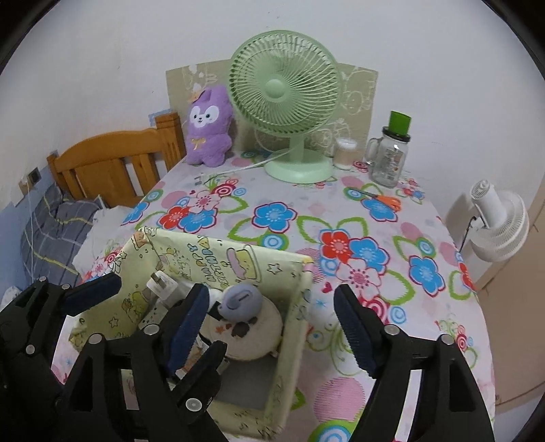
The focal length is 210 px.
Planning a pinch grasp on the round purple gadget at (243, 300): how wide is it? 3.8cm
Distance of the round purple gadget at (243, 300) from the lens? 19.4cm
